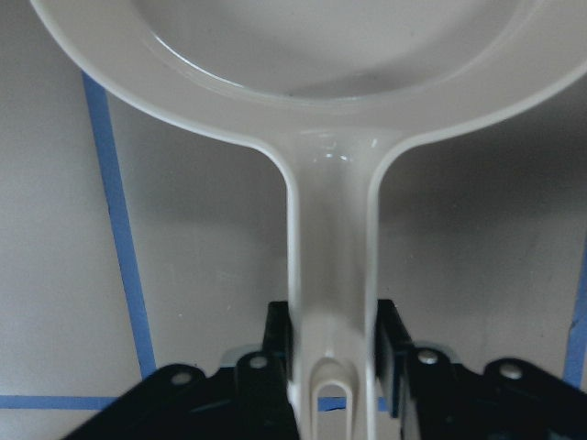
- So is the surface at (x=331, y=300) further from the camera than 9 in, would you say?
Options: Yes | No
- No
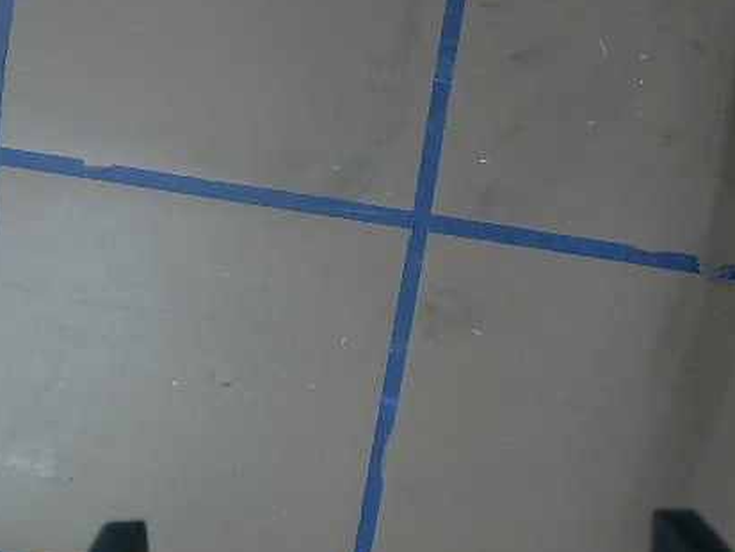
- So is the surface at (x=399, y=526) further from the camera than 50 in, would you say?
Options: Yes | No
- No
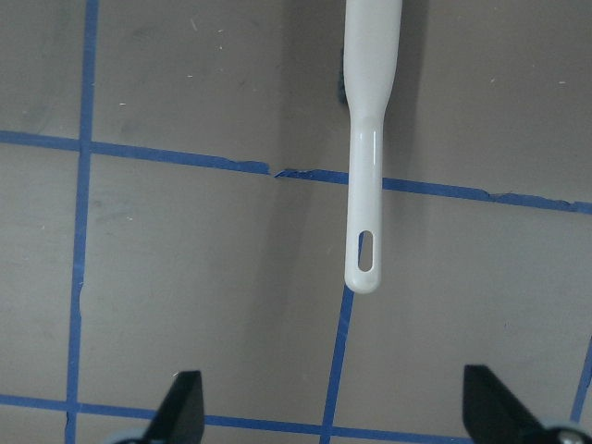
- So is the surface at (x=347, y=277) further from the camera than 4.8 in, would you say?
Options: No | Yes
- Yes
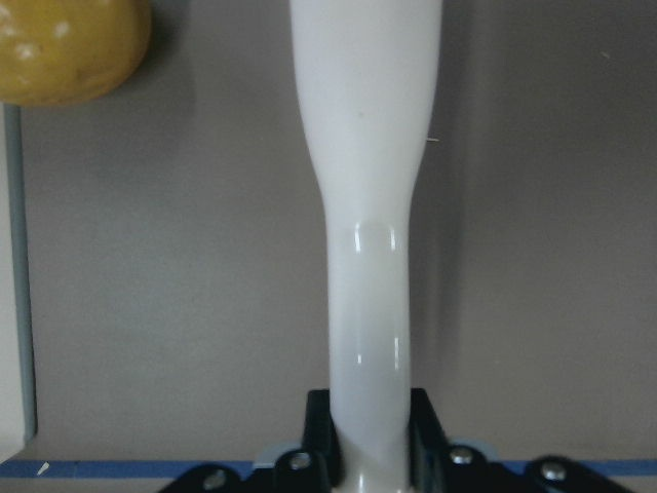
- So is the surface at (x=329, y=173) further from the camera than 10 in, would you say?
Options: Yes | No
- No
